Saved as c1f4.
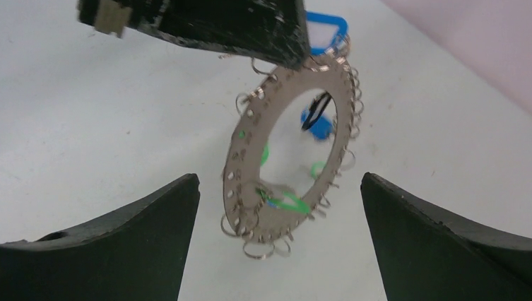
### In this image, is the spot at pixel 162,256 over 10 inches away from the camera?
No

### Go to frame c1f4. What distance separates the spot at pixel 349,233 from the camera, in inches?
13.7 inches

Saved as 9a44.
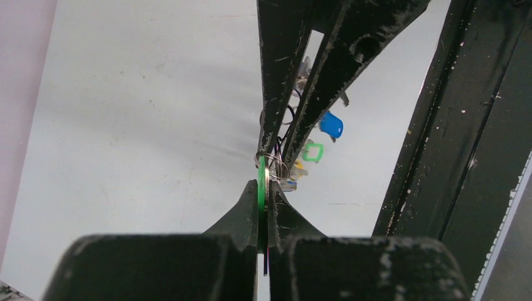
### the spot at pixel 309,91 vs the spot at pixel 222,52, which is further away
The spot at pixel 222,52

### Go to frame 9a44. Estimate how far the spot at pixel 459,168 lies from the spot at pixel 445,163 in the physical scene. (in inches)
0.7 inches

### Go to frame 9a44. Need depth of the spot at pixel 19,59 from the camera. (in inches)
20.5 inches

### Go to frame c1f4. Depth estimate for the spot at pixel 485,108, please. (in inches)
18.6 inches

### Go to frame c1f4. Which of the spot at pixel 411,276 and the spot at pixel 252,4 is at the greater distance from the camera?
The spot at pixel 252,4

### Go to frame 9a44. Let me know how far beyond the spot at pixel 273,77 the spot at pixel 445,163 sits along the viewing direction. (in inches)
10.5 inches

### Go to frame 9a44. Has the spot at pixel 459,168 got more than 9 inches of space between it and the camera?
Yes

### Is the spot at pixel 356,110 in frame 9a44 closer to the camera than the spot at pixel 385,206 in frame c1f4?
No

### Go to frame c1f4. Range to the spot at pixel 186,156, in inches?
14.4 inches

